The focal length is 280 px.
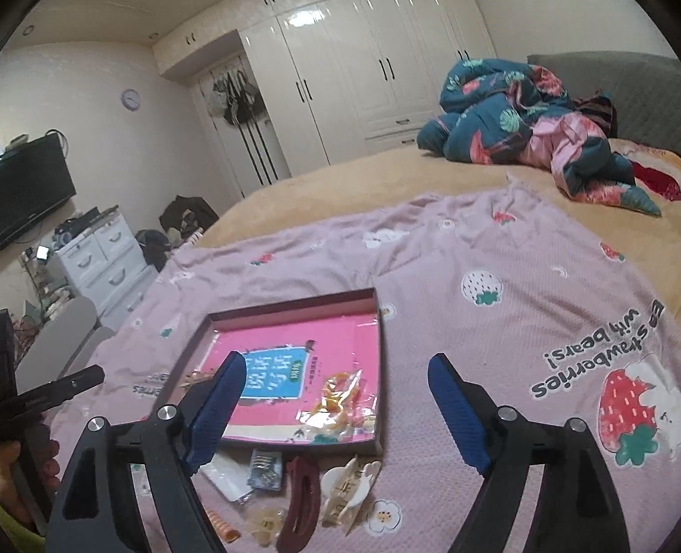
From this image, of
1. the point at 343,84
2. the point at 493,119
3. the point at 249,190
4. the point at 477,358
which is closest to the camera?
the point at 477,358

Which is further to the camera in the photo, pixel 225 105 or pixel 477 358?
pixel 225 105

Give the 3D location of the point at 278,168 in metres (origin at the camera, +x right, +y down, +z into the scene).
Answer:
(-0.751, -1.322, 3.130)

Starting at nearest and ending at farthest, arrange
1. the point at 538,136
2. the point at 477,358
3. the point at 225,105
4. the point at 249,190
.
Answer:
the point at 477,358 < the point at 538,136 < the point at 225,105 < the point at 249,190

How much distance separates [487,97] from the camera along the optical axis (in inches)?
33.23

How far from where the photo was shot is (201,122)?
2.726 metres

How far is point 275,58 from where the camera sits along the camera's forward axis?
193.9 centimetres

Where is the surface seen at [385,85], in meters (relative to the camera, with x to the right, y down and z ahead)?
(0.417, -1.769, 2.074)

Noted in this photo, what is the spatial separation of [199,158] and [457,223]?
3.094m

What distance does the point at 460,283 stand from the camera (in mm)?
374

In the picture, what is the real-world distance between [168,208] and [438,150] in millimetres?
2166

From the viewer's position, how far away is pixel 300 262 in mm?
571

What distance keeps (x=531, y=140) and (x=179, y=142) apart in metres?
3.038

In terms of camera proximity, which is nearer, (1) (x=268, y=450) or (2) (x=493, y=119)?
(1) (x=268, y=450)

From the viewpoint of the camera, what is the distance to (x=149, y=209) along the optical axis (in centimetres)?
188.2

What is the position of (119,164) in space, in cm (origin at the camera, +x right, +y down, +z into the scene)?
(-176.8, -92.3, 153.3)

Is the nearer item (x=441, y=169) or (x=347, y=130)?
(x=441, y=169)

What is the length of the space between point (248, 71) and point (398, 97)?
5.855 feet

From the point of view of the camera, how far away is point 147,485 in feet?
0.677

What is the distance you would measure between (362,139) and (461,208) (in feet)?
6.996

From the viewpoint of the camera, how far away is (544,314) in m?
0.275

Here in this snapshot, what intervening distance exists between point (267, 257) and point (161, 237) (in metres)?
1.519

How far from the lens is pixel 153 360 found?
42.1cm
